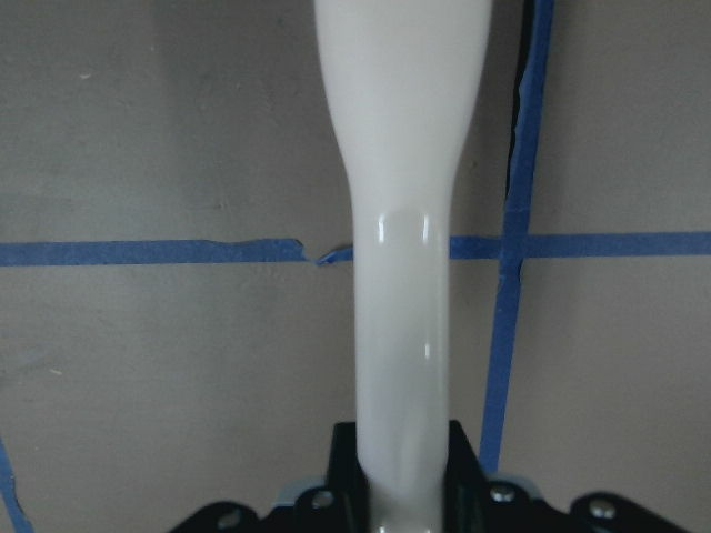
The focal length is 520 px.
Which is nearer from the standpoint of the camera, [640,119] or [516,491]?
[516,491]

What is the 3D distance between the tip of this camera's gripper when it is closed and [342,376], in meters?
0.07

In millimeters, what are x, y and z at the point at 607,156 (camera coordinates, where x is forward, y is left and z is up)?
(188, -91, 41)

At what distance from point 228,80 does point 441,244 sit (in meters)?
0.11

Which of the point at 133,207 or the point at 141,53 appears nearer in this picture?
the point at 141,53

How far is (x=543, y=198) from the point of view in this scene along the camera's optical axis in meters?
0.19

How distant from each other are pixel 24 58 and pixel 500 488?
0.20 metres

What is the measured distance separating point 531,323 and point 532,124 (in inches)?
3.24

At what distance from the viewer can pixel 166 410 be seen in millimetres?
236

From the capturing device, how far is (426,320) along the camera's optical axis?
0.12 meters

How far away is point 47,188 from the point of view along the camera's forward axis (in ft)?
0.64

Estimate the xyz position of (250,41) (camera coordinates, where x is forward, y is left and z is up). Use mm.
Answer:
(174, 36, 77)

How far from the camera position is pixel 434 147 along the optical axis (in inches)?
4.44

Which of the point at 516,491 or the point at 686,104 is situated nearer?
the point at 516,491

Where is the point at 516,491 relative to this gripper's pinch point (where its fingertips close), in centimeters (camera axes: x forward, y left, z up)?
(-4.7, -2.3, 0.9)

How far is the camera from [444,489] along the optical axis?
0.432 feet

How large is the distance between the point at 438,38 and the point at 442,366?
0.07 metres

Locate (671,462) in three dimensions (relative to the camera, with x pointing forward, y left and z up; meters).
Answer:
(0.248, -0.152, -0.094)

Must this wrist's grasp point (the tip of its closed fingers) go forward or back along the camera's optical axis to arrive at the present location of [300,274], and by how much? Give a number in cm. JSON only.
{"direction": "forward", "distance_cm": 4.8}

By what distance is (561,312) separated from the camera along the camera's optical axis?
0.21m

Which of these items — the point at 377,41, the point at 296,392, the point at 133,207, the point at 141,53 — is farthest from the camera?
the point at 296,392

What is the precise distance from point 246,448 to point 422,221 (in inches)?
6.86

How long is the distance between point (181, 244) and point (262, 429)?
3.75 inches

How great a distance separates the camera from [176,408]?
235 millimetres

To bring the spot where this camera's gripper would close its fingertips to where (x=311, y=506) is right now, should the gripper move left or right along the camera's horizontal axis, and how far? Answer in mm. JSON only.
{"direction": "left", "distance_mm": 22}

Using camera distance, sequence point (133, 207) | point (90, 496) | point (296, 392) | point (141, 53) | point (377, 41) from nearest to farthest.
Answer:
point (377, 41) → point (141, 53) → point (133, 207) → point (296, 392) → point (90, 496)

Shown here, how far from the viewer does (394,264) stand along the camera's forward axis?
11.6cm
